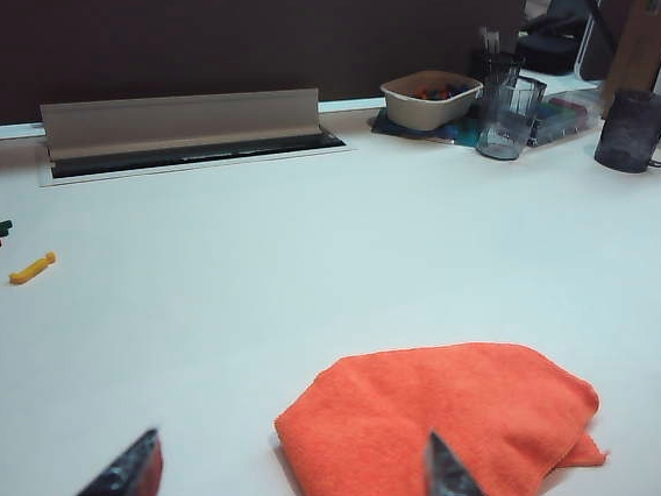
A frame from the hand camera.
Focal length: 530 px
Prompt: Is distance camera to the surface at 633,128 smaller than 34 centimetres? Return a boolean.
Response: False

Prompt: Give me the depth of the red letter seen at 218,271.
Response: Not in frame

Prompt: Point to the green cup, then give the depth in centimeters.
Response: Not in the image

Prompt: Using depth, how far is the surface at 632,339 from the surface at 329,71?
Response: 57.3 centimetres

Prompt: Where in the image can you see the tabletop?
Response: 310,252

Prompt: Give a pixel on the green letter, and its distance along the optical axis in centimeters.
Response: Not visible

